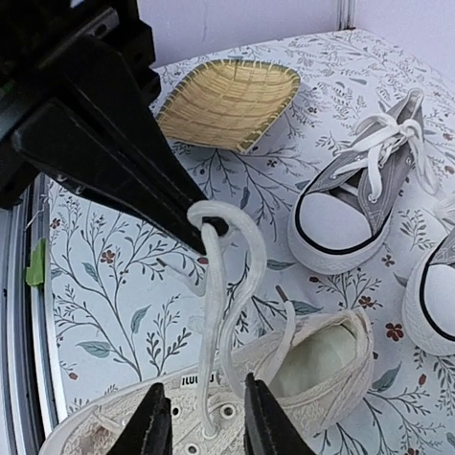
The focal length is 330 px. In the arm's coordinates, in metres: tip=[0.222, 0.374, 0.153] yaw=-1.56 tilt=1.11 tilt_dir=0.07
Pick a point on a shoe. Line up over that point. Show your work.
Shoe: at (339, 220)
Going straight down, the gripper lands at: (228, 416)
Error right in the picture ≈ 0.098 m
Error up in the picture ≈ 0.140 m
Picture right, in the arm's axes = (cos(yaw), sin(yaw)) = (cos(-1.56), sin(-1.56)) = (0.011, -1.000)
Picture up, in the arm's axes = (-sin(yaw), cos(yaw)) = (1.000, 0.011)
Move = error right × picture right + error up × picture up = 0.098 × (0.011, -1.000) + 0.140 × (1.000, 0.011) = (0.141, -0.096) m
Goal = tip + move = (0.222, 0.374) + (0.141, -0.096) = (0.363, 0.278) m
Length of the move = √(0.141² + (-0.096)²) = 0.171 m
Lined up to begin with (within 0.02 m)? 0.171 ≥ 0.02, so no
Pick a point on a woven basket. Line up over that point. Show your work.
Woven basket: at (228, 101)
Going straight down, the gripper lands at: (228, 416)
Error right in the picture ≈ 0.022 m
Error up in the picture ≈ 0.395 m
Picture right, in the arm's axes = (cos(yaw), sin(yaw)) = (cos(-1.56), sin(-1.56)) = (0.011, -1.000)
Picture up, in the arm's axes = (-sin(yaw), cos(yaw)) = (1.000, 0.011)
Move = error right × picture right + error up × picture up = 0.022 × (0.011, -1.000) + 0.395 × (1.000, 0.011) = (0.395, -0.018) m
Goal = tip + move = (0.222, 0.374) + (0.395, -0.018) = (0.617, 0.356) m
Length of the move = √(0.395² + (-0.018)²) = 0.395 m
Lined up to begin with (within 0.02 m)? 0.395 ≥ 0.02, so no
